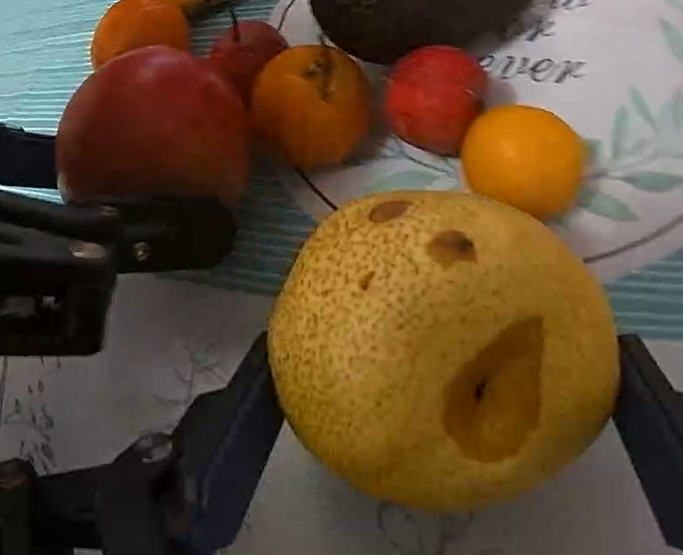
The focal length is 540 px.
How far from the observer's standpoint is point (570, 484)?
0.424 feet

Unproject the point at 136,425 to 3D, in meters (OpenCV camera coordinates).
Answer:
(-0.072, 0.052, 0.172)

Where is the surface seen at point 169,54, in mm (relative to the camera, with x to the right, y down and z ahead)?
(-54, -63, 143)

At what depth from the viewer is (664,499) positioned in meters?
0.072

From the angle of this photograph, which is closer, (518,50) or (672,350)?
(672,350)

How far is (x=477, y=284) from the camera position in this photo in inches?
3.27

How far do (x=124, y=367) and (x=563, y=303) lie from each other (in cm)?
15.2

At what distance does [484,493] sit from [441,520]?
5.4 centimetres

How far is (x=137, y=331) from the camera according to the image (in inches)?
7.19

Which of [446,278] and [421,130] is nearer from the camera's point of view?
[446,278]

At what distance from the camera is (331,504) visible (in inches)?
5.79

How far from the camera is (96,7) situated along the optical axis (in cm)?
25.9

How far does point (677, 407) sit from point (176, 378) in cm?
14.8

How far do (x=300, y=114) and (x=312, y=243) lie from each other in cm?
6.7

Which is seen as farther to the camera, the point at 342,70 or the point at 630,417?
the point at 342,70

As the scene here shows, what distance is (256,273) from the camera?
0.575 ft

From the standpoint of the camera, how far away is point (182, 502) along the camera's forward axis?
74 millimetres

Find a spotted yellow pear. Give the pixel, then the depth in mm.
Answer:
(442, 363), 84 mm
